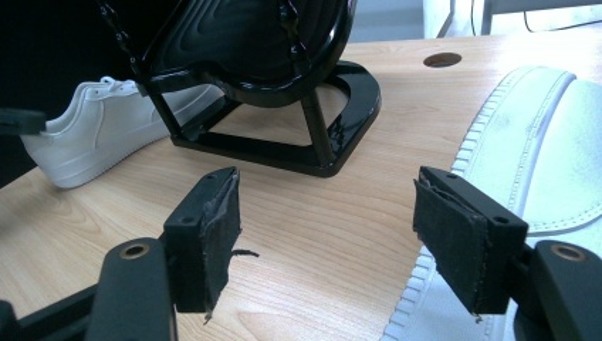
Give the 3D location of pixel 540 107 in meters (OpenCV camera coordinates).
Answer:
(0.110, -0.029, 0.139)

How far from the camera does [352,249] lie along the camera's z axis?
236mm

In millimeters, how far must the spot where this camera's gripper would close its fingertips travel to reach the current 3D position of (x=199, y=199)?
47

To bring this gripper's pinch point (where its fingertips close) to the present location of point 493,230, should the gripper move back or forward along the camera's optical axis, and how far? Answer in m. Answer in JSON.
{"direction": "back", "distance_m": 0.045}

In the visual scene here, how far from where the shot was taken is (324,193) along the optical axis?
290 mm

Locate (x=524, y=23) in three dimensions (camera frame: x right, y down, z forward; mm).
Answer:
(1264, -830, 1717)

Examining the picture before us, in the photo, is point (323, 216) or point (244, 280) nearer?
point (244, 280)

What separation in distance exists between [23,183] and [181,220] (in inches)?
22.67

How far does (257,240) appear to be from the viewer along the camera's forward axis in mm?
267

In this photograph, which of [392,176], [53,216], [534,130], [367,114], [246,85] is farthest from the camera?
[53,216]

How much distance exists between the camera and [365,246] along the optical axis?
235mm

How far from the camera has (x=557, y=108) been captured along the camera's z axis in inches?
5.50

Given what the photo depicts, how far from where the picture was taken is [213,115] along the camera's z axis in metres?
0.463

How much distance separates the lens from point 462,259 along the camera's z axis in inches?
3.03

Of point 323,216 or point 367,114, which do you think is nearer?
point 323,216

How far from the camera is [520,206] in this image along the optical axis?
11.6cm

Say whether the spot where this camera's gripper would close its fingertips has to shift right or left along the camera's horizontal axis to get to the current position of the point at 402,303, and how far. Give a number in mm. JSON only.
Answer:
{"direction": "right", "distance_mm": 30}

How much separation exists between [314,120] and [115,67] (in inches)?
21.88

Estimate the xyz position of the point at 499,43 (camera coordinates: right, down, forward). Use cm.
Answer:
(27.7, -17.8, 42.5)

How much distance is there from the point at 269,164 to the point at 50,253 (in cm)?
25.5

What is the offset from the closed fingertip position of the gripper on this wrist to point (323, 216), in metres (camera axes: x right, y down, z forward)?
(0.011, 0.031, 0.157)

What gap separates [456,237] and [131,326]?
0.242ft

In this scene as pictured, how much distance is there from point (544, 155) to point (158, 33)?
0.437 metres

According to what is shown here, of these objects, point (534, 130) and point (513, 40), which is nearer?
point (534, 130)

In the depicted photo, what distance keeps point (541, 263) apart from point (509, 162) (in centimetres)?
7.9

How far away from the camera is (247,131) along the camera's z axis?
0.419 meters

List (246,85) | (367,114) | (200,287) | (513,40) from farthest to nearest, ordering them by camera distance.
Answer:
1. (513,40)
2. (367,114)
3. (246,85)
4. (200,287)
